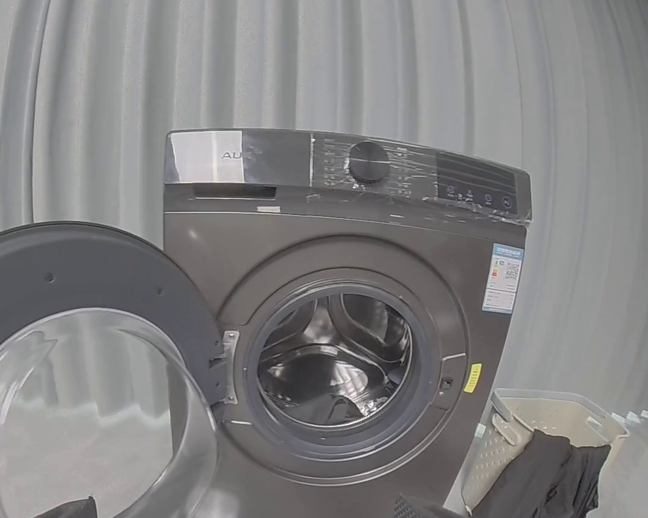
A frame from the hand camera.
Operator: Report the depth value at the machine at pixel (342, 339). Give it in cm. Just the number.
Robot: 80.3
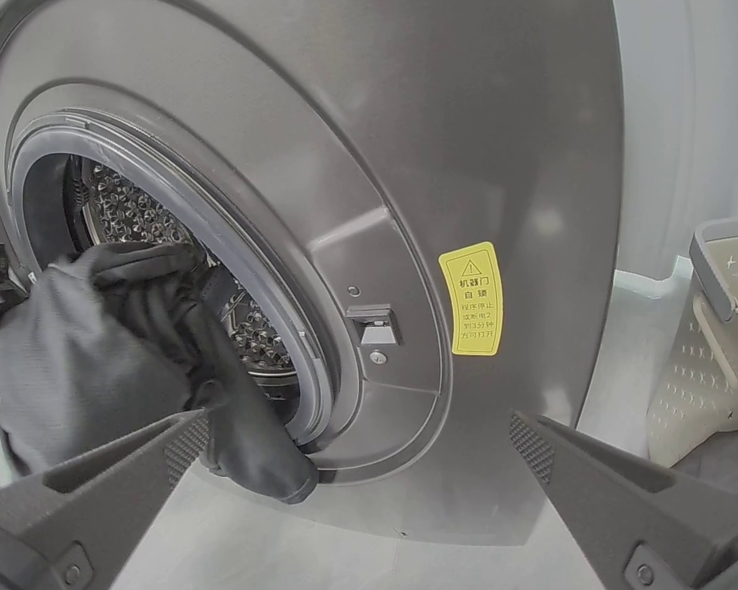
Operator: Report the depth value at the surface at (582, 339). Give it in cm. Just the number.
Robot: 12.0
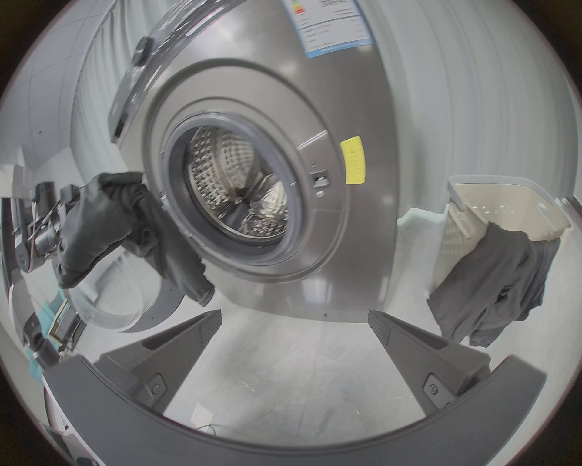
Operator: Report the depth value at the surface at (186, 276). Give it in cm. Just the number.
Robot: 22.1
